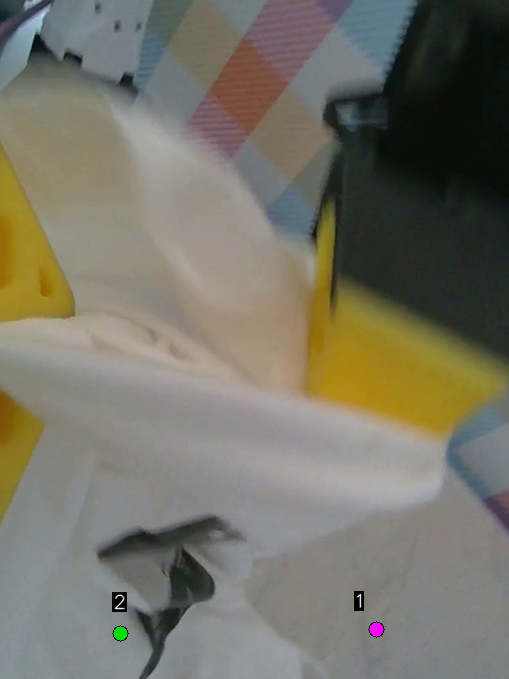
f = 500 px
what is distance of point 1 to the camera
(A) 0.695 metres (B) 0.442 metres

B

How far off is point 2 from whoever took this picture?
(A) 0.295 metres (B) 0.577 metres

A

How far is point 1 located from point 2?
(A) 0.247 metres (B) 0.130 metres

A

